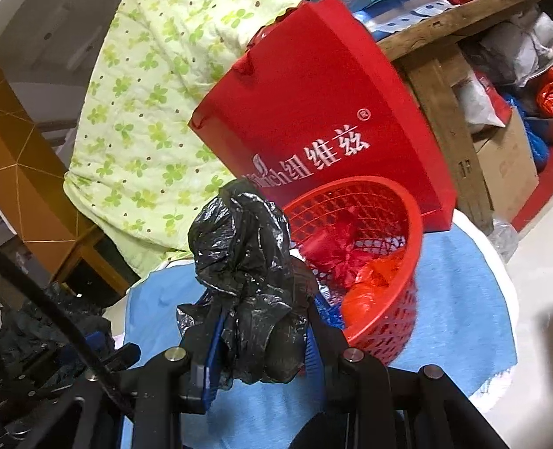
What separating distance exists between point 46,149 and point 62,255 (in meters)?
0.70

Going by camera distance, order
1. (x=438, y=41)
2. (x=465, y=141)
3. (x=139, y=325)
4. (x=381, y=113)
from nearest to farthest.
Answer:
(x=381, y=113), (x=438, y=41), (x=465, y=141), (x=139, y=325)

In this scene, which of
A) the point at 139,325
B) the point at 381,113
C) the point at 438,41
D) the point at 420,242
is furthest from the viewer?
the point at 139,325

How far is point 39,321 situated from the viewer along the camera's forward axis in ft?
2.27

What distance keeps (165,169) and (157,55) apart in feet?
1.90

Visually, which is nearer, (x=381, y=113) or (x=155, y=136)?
(x=381, y=113)

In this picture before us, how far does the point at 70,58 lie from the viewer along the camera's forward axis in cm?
211.9

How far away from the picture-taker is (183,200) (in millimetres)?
1202

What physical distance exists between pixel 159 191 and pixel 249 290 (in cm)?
122.7

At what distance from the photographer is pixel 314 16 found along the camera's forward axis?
0.21 meters

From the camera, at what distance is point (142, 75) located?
104.8 centimetres

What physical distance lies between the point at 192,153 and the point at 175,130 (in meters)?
0.14

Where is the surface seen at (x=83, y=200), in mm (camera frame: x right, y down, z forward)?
(-1021, -134, 1177)

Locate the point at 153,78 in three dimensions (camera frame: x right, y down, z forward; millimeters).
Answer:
(-571, -698, 1056)

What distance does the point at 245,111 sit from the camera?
1.043ft

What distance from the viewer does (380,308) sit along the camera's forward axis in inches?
6.24

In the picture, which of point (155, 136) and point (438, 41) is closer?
point (438, 41)

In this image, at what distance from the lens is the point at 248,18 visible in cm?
58.7

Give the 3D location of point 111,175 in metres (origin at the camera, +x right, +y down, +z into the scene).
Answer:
(-0.837, -0.254, 1.186)

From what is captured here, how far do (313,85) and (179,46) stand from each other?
878 millimetres

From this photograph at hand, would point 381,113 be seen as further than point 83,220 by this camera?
No

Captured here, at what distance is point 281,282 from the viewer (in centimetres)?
12.0

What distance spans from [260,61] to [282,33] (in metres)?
0.04
